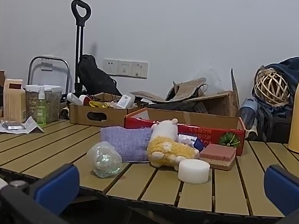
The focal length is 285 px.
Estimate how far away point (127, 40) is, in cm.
153.1
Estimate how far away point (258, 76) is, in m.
1.35
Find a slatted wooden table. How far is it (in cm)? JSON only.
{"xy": [57, 149], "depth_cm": 64.2}
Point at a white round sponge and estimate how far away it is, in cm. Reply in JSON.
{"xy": [193, 171], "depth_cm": 52.1}
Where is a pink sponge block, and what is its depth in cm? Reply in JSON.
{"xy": [218, 152], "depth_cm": 63.6}
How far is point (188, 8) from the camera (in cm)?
147.3
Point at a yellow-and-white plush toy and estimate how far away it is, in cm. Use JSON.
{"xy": [168, 145], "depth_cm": 58.5}
